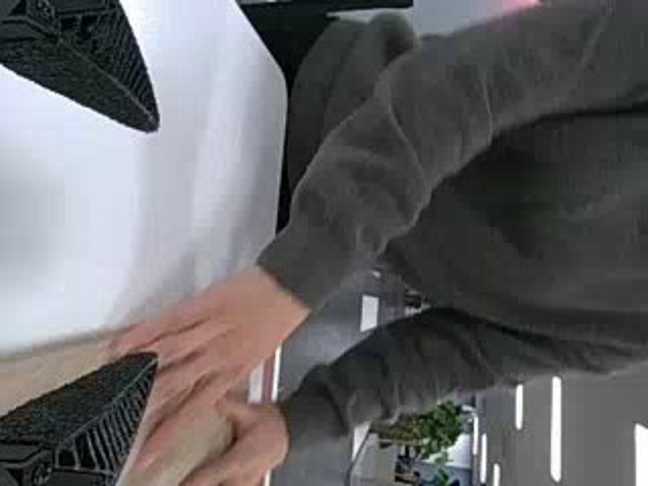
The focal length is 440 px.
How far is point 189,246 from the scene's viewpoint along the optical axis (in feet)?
1.290

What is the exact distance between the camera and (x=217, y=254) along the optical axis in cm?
44.2

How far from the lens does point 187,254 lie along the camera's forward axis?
1.285 feet

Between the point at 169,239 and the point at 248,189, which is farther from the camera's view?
the point at 248,189

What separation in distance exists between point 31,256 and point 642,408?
4333mm

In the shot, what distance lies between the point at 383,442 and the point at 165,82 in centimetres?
915.2

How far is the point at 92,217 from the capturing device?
28.6 cm

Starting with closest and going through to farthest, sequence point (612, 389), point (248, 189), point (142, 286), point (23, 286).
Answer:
point (23, 286)
point (142, 286)
point (248, 189)
point (612, 389)

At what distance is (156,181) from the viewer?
1.141 feet

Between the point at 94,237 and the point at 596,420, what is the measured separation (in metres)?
5.201

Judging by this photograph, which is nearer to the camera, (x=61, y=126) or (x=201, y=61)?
(x=61, y=126)

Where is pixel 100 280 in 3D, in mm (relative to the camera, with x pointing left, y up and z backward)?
(149, -25, -294)

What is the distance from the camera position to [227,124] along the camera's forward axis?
1.475ft

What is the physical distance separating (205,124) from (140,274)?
0.156 meters

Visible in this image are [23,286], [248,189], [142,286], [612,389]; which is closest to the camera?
[23,286]

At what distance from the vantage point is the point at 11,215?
23.3 cm

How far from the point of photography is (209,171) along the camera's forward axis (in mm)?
420

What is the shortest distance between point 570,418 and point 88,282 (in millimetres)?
5912

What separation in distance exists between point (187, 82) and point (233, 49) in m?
0.095

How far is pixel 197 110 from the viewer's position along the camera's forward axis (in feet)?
1.299

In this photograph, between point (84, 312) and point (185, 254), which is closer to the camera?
point (84, 312)

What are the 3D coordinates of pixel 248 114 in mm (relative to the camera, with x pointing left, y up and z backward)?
(85, 144, -490)

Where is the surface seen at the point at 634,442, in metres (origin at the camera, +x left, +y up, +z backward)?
(-2.546, -1.635, -3.511)
